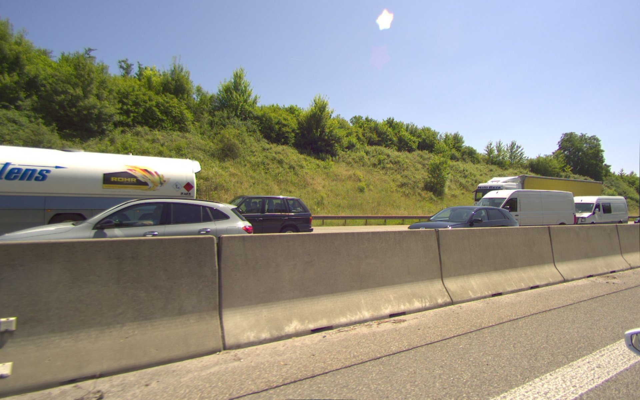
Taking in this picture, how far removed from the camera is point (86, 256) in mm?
2982

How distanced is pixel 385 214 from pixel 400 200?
8.62 meters

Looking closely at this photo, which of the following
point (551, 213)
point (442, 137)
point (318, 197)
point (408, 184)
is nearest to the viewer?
point (551, 213)

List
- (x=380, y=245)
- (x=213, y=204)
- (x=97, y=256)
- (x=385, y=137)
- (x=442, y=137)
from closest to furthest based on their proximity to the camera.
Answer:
(x=97, y=256) → (x=380, y=245) → (x=213, y=204) → (x=385, y=137) → (x=442, y=137)

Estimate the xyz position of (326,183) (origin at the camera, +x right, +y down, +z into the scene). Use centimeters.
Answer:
(38, -177, 3260)

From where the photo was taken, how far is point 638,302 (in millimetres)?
5211

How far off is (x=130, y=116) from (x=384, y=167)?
1098 inches

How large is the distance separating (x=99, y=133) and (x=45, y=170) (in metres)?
19.0

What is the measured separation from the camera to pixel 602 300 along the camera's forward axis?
17.3ft

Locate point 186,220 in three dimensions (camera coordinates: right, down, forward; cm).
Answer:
(-256, 33, 617)

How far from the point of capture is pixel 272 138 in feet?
124

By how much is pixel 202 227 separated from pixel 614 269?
9.66m

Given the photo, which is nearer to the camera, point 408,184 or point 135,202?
point 135,202

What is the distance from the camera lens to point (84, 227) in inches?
215

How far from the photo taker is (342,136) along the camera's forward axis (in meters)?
44.3

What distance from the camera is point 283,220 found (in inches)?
464

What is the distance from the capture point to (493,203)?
17.5 m

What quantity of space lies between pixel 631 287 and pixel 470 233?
3.25 meters

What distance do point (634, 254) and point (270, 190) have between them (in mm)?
23343

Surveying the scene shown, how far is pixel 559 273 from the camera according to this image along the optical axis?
6921 millimetres

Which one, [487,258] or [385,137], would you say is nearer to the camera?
[487,258]

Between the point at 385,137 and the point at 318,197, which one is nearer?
the point at 318,197

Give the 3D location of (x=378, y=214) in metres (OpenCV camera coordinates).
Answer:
(4.54, 0.96, 26.70)
